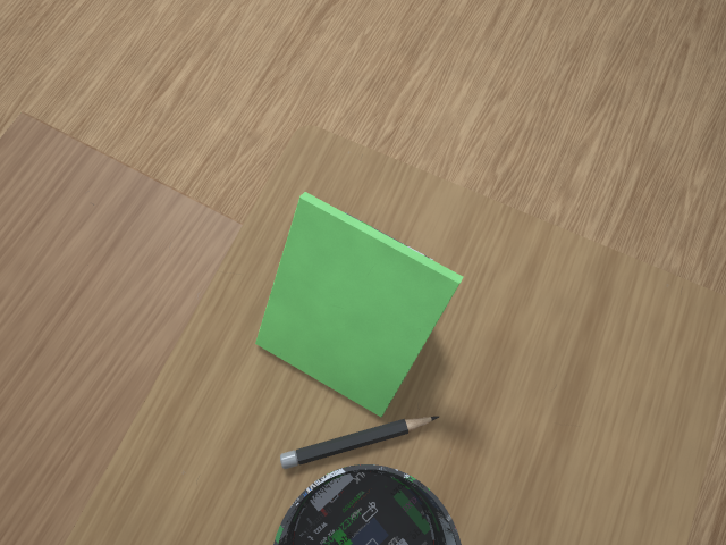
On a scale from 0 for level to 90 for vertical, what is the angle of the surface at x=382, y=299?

54 deg.

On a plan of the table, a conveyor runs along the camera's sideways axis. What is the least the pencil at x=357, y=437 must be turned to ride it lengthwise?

15 deg.

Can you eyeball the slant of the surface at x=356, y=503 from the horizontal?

0 deg.

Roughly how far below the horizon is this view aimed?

72 deg.

